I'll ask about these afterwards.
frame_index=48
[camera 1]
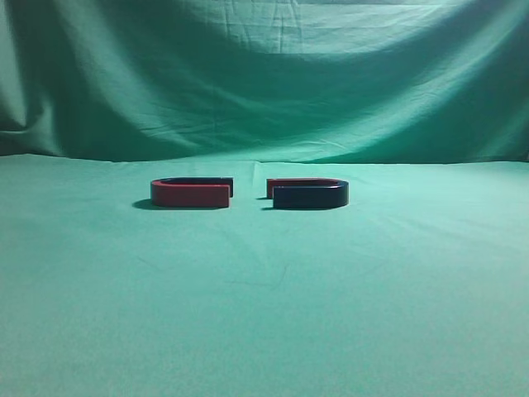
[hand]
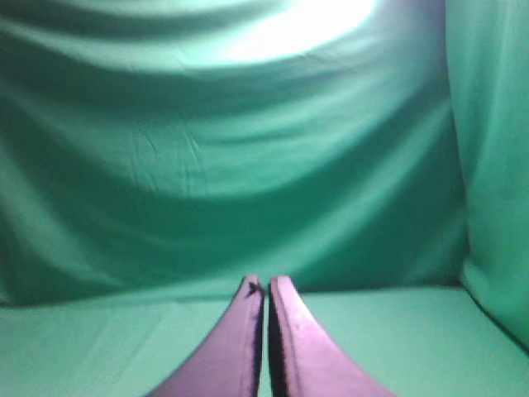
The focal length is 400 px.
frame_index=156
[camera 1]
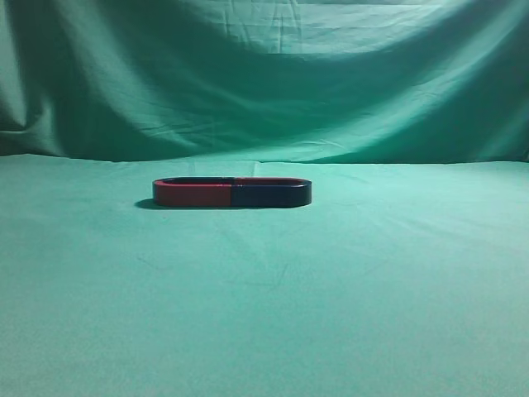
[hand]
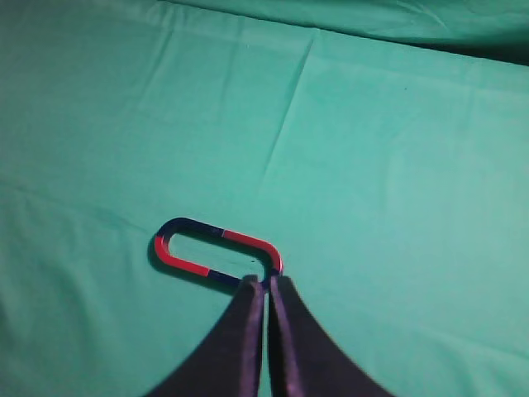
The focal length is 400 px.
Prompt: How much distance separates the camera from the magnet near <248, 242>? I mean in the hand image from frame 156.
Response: 506 mm

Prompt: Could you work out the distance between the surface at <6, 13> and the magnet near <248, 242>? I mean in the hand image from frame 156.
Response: 670 mm

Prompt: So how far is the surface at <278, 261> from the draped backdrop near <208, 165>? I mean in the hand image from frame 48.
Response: 224 mm

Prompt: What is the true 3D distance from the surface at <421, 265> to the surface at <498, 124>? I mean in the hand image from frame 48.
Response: 299 mm

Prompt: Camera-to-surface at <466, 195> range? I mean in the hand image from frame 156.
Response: 507 mm

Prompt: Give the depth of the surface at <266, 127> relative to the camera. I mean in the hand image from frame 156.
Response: 591 mm

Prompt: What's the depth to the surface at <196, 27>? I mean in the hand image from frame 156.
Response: 683 mm

